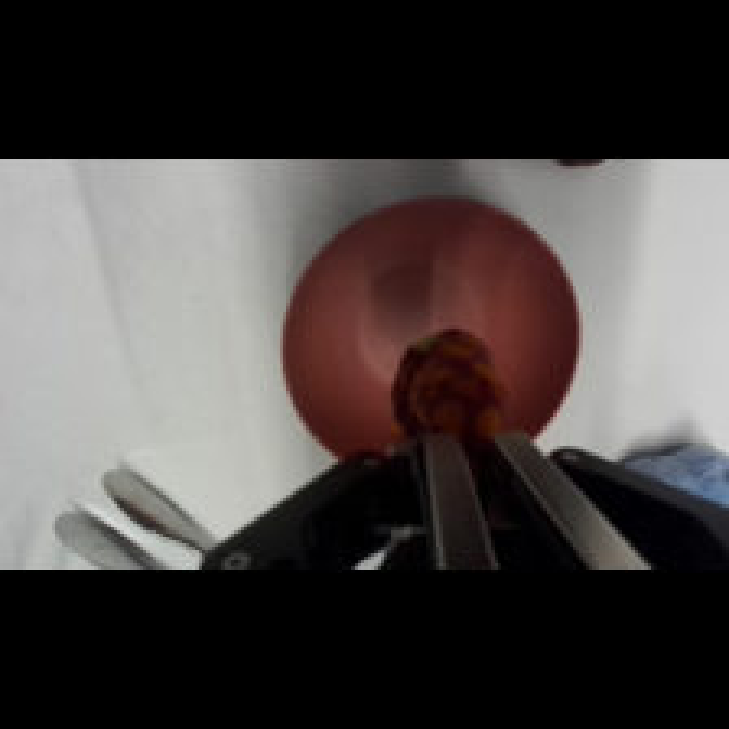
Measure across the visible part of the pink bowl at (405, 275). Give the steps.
Actual size ≈ 16.7 cm
Opposite edges: (285, 338), (576, 308)
Size in pixels = √((576 - 285)² + (338 - 308)²) = 293 px
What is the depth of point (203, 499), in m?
0.327
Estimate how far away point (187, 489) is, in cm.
32.4
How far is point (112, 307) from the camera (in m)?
0.277
